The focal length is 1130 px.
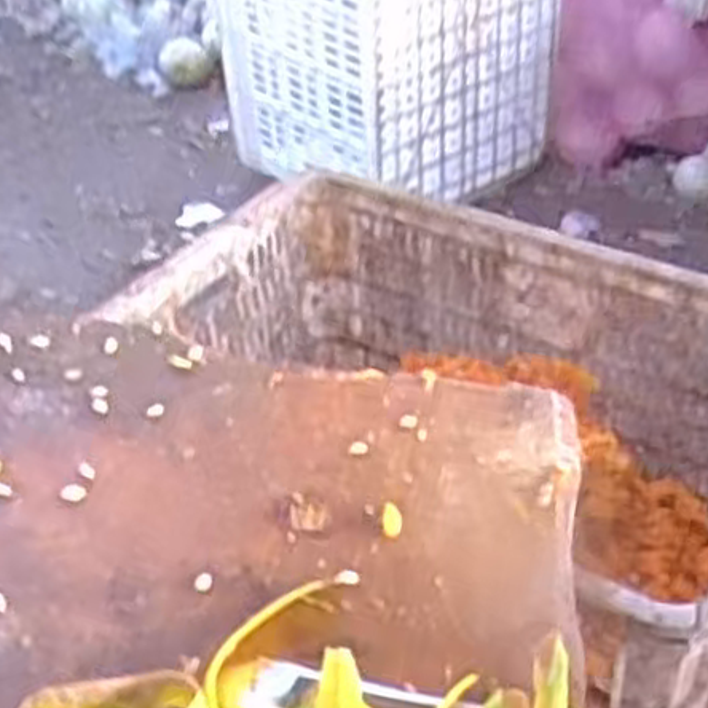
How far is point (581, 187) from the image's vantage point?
5.218ft

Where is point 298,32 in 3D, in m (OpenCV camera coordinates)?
(-0.066, -0.398, 1.446)

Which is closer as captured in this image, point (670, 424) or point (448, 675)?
point (448, 675)

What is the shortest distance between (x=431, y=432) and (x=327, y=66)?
0.801 m

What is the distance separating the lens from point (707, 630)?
0.638m

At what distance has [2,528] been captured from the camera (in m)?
0.671

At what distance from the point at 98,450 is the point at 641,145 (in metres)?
1.102

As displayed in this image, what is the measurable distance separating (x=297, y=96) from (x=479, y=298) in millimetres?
561

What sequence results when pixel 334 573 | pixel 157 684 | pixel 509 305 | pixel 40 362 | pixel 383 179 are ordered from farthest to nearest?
pixel 383 179
pixel 509 305
pixel 40 362
pixel 334 573
pixel 157 684

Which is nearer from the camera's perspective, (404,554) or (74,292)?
(404,554)

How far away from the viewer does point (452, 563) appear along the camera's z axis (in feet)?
2.070

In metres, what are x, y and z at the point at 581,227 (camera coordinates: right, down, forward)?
(0.307, -0.171, 1.518)

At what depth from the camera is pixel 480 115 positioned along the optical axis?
153.7 cm

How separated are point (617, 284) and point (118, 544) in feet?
1.583

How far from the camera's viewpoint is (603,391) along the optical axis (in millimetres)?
1006

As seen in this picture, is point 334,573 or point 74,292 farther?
point 74,292

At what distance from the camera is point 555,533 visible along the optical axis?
2.163 ft

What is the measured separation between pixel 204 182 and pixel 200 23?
1.812ft

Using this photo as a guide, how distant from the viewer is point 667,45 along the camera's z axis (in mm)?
1506

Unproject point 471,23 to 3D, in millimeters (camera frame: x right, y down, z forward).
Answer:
(152, -424, 1472)

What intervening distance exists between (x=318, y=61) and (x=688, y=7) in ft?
1.636

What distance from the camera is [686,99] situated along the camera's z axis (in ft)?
4.928

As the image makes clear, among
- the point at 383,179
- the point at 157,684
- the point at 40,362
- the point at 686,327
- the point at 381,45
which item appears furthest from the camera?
the point at 383,179
